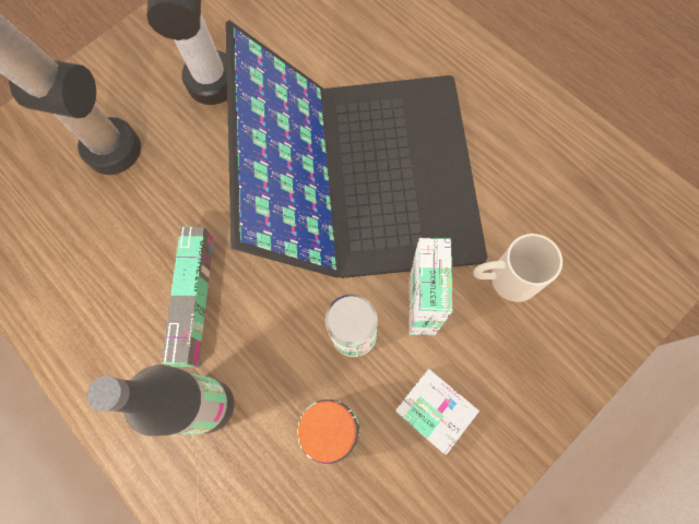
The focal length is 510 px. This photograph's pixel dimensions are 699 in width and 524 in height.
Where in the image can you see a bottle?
(165, 401)

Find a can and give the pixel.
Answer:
(352, 324)

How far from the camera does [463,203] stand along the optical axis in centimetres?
80.2

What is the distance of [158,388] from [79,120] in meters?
0.445

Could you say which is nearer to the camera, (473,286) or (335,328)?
(335,328)

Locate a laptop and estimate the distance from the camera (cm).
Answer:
(344, 167), 82.9 cm

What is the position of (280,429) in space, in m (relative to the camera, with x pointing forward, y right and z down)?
(0.722, -0.098, 0.237)

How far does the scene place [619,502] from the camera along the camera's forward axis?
2.598 feet

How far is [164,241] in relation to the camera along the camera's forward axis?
0.817 metres

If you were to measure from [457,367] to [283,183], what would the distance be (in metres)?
0.361

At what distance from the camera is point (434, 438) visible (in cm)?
68.3

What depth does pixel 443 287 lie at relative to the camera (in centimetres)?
59.5

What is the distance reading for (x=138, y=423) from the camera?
52.3 cm

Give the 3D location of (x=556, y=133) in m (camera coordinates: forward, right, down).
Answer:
(0.846, 0.342, -0.212)

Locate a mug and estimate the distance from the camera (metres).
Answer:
[528, 264], 0.776 metres

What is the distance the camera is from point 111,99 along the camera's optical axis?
903mm

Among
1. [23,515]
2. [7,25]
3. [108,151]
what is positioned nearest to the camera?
[7,25]

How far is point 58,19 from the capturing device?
1735 mm

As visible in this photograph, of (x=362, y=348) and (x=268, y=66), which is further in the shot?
(x=268, y=66)

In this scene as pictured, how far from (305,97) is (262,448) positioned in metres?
0.538

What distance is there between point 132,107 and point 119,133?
0.282 ft
